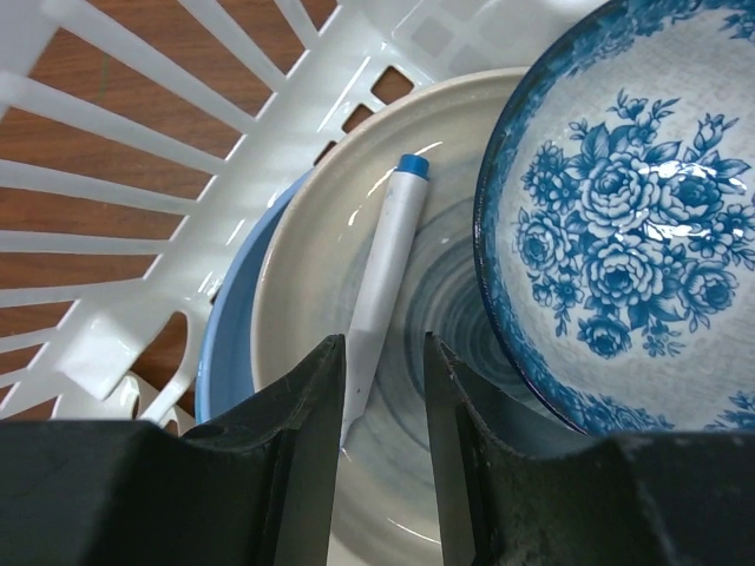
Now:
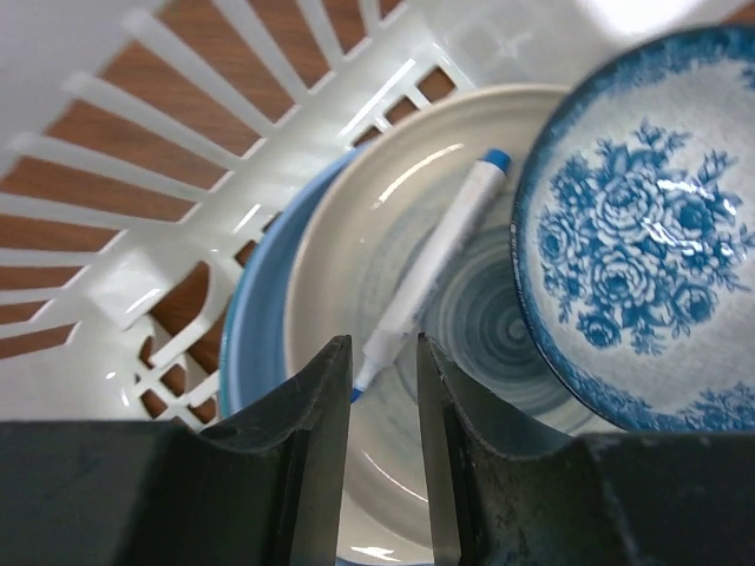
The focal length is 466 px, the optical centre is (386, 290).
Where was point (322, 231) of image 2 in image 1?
[280, 273]
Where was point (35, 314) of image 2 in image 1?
[4, 399]
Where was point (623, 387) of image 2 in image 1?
[639, 404]
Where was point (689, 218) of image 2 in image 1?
[691, 194]
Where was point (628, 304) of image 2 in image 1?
[634, 301]
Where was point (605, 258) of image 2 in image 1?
[601, 253]
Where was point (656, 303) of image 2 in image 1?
[666, 295]
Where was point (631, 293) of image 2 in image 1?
[636, 287]
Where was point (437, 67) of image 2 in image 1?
[390, 68]
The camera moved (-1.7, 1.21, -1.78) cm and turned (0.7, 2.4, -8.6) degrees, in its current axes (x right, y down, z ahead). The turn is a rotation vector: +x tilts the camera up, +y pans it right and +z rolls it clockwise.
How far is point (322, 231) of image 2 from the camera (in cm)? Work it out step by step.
Same point in image 1: (280, 273)
Lens distortion: small
Without the rotation = (280, 273) rotated by (-0.7, -2.4, 8.6) degrees = (263, 261)
Shift in x = 263 - 322 = -59 px
Pixels from centre = 263 - 386 = -123 px
Depth = (focal length * move right - pixels from centre * move ahead) / shift = (466 * (-1.7) - (-123) * (-1.78)) / (-59) = (-792.2 - 218.94) / (-59) = -1011.14 / (-59) = 17.1 cm
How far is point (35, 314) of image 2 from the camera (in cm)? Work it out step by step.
Same point in image 1: (4, 399)
Lens distortion: small
Without the rotation = (4, 399) rotated by (-0.7, -2.4, 8.6) degrees = (-44, 347)
Shift in x = -44 - 35 = -79 px
Pixels from centre = -44 - 386 = -430 px
Depth = (focal length * move right - pixels from centre * move ahead) / shift = (466 * (-1.7) - (-430) * (-1.78)) / (-79) = (-792.2 - 765.4) / (-79) = -1557.6 / (-79) = 19.7 cm
